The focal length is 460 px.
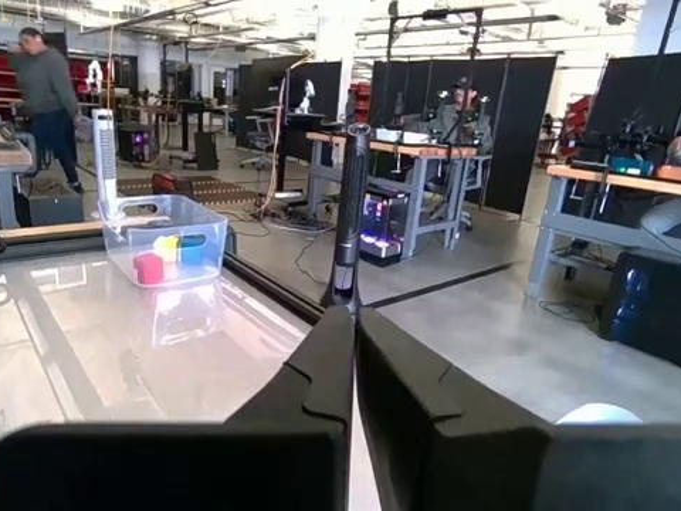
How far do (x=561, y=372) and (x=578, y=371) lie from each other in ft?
0.275

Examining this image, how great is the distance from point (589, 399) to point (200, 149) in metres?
4.037

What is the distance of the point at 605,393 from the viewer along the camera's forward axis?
202.3 centimetres

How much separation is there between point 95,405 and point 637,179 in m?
2.446

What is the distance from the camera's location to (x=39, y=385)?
37.1 cm

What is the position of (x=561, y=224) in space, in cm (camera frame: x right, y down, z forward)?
(127.7, -17.8, 278.0)

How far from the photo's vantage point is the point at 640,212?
253.8 cm

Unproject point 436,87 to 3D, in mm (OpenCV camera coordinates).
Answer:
(819, -1455, 4035)

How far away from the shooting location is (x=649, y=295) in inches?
94.19

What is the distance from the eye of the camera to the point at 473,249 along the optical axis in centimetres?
390.4

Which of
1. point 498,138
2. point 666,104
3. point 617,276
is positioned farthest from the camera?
point 498,138

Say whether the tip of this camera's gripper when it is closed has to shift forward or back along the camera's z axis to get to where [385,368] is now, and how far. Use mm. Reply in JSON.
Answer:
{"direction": "back", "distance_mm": 31}

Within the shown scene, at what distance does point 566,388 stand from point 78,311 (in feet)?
6.719

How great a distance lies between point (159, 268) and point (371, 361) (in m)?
0.557

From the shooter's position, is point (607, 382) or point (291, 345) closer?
point (291, 345)

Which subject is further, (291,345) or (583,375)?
(583,375)

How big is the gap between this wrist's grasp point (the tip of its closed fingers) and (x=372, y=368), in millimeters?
25

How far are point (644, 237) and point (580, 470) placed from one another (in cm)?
285.9

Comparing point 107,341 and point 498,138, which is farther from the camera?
point 498,138

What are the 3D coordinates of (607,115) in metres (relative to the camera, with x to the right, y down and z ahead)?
(1.752, -0.921, 3.154)

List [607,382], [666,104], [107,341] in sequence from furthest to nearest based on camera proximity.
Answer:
1. [666,104]
2. [607,382]
3. [107,341]

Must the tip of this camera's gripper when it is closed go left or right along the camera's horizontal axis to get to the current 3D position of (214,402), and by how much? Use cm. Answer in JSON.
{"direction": "left", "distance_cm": 10.8}

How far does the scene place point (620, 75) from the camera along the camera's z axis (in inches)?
123.05

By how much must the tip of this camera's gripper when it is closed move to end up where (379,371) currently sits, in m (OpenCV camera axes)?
(0.006, 0.002, -0.028)

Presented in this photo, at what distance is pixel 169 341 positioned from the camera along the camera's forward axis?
46.3cm

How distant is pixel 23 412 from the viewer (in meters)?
0.337

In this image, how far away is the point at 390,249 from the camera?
11.258 feet
